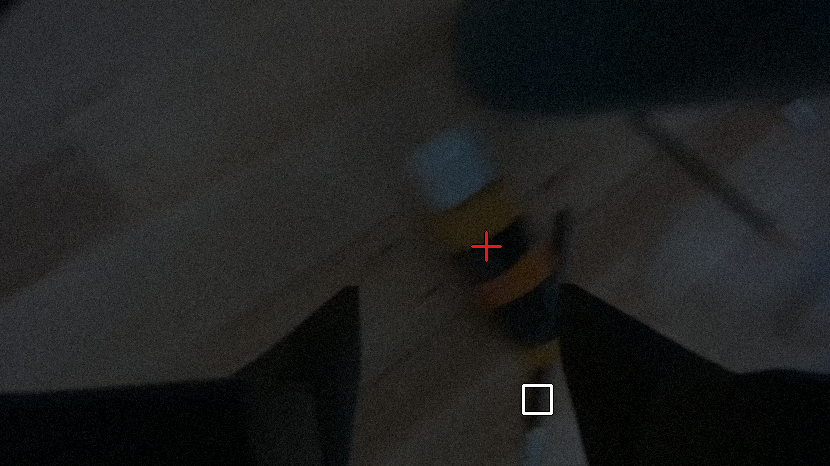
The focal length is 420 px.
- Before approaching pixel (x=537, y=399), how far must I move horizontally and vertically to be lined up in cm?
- 4.8 centimeters right and 8.9 centimeters down.
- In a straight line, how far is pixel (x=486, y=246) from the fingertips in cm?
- Approximately 5.6 centimeters.
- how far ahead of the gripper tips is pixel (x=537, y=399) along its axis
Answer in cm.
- Roughly 6.8 centimeters ahead of the tips.
